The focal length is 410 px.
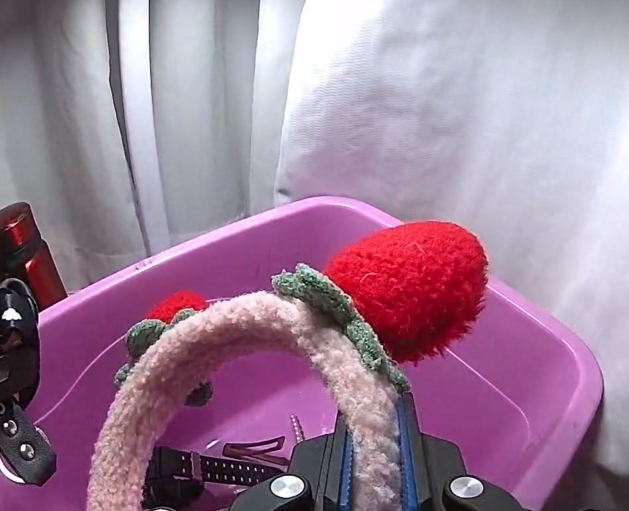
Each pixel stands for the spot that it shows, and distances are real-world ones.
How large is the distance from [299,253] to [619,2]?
29.1 centimetres

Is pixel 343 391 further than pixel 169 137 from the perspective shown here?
No

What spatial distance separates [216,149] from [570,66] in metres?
0.377

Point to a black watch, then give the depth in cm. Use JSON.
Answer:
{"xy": [200, 469], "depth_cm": 26.9}

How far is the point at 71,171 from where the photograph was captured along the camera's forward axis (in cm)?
40.7

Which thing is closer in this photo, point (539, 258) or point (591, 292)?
point (591, 292)

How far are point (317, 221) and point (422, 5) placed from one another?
178mm

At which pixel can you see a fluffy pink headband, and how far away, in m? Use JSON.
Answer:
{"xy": [213, 339], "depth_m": 0.135}

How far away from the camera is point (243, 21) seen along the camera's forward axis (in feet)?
1.337

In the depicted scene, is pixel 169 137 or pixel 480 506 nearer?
pixel 480 506

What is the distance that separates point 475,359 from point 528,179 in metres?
0.130

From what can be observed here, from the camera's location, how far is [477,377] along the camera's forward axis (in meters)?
0.258

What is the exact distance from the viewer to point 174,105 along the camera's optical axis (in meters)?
0.400

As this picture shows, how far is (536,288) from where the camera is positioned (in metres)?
0.264

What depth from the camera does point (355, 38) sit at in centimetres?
23.4

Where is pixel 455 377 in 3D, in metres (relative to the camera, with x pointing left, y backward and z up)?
(-0.102, -0.275, -0.088)

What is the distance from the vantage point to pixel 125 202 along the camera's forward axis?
43.3 centimetres

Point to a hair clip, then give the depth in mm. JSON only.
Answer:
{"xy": [253, 449], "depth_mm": 334}

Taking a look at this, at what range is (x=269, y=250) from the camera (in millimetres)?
308

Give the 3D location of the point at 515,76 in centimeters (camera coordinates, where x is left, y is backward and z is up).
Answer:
(-12.2, -22.1, 11.9)

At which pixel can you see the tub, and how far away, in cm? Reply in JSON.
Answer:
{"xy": [578, 366], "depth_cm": 18.4}
